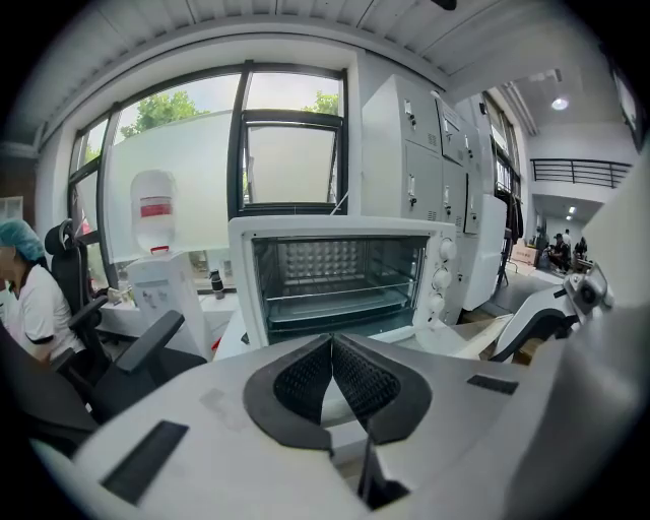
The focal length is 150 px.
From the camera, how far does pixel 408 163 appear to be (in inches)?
24.51

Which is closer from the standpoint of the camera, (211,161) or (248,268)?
(248,268)

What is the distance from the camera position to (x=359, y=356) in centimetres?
7.4

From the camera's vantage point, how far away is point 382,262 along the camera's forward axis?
1.438ft

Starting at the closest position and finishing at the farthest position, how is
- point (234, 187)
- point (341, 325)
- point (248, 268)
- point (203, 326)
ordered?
point (248, 268)
point (341, 325)
point (203, 326)
point (234, 187)

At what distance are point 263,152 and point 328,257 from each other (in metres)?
1.237

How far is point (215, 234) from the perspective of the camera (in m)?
1.099

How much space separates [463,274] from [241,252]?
138.5cm

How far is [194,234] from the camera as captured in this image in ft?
3.413

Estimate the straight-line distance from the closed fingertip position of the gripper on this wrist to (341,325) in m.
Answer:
0.246

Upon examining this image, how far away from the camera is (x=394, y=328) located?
317mm

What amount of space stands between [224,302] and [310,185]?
1.219 m

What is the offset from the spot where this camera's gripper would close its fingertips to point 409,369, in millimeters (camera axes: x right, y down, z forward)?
(26, -7, -57)

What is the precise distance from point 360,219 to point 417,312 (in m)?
0.251

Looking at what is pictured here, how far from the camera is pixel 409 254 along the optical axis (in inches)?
12.76

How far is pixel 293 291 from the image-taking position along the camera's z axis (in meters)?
0.420

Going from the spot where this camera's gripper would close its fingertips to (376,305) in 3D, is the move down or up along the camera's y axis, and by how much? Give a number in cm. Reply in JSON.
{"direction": "down", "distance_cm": 4.6}

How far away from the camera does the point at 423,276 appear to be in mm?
291

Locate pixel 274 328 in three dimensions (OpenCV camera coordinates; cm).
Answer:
(-11.2, 14.4, 29.3)

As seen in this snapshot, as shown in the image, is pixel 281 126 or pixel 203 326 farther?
pixel 281 126

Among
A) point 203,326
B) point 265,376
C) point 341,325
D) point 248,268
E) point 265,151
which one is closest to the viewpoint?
point 265,376

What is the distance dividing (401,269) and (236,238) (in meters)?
0.348

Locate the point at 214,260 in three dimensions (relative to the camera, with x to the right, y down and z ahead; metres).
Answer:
(-1.047, 0.011, 1.223)

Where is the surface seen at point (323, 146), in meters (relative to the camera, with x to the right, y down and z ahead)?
(-0.048, -1.014, 1.199)

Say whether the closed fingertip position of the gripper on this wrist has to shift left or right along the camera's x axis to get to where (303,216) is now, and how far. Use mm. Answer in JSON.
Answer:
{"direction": "left", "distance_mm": 42}

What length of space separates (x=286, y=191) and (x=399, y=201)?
3.180 feet
